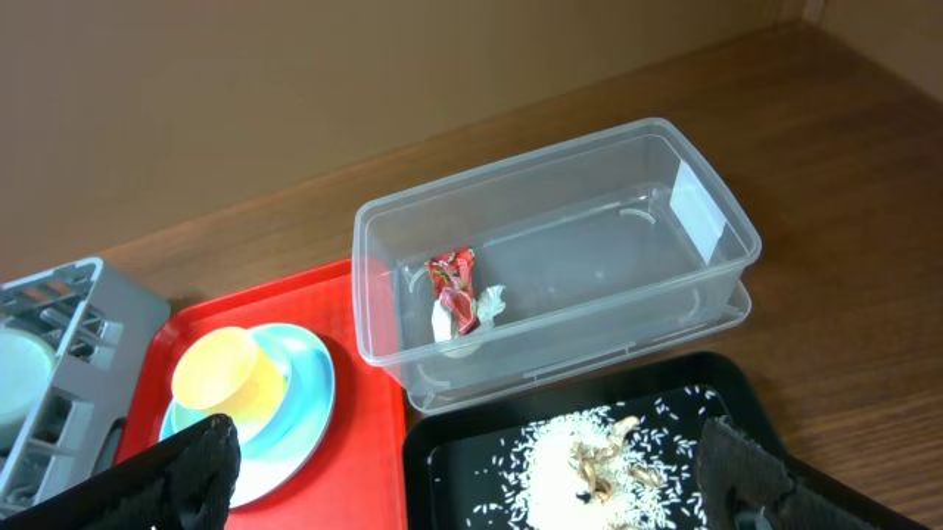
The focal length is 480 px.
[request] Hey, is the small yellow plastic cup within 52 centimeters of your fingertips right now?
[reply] yes
